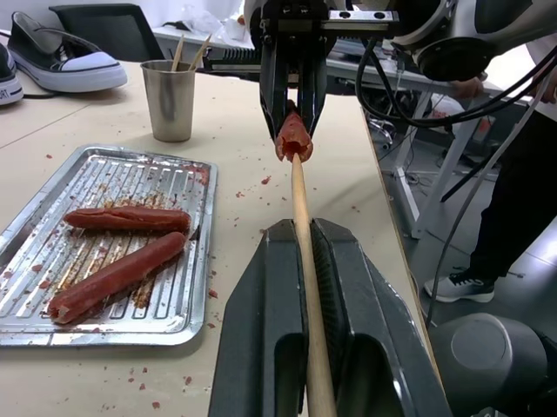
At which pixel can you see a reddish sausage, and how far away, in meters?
[293,138], 0.150 meters

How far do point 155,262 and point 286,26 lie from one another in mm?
169

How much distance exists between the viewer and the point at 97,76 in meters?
0.521

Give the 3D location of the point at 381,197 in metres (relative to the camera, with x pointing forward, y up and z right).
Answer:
(0.362, 0.014, 0.111)

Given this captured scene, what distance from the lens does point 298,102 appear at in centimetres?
18.5

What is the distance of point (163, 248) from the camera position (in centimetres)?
24.0

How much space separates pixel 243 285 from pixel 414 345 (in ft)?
0.112

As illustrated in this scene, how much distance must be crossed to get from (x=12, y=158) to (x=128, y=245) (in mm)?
194

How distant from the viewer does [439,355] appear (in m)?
0.359

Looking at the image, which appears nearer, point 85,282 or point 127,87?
point 85,282

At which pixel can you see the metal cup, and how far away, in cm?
(168, 99), 40.7 cm

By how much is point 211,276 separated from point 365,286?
18.9 centimetres

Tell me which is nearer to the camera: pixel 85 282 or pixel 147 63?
pixel 85 282

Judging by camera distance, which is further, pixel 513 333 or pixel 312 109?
pixel 513 333

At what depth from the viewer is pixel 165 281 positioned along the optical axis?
0.756ft

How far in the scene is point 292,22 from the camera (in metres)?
0.188

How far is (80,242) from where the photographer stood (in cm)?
25.3

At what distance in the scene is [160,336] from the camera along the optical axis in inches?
7.58

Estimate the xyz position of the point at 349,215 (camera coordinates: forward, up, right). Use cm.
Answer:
(32.9, -0.3, 7.0)
